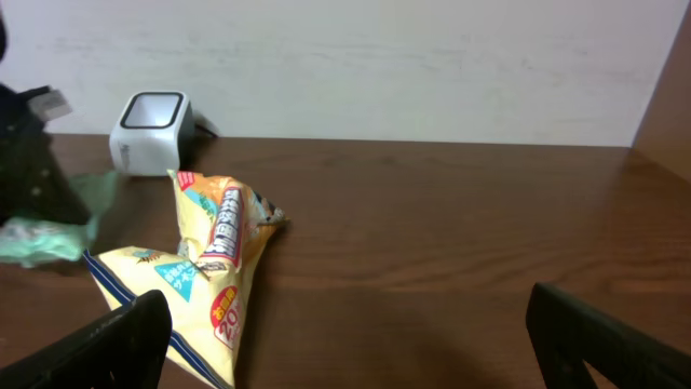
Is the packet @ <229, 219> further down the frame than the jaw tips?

no

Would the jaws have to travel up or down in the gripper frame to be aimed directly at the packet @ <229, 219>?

down

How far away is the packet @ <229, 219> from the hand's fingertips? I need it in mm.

197 millimeters

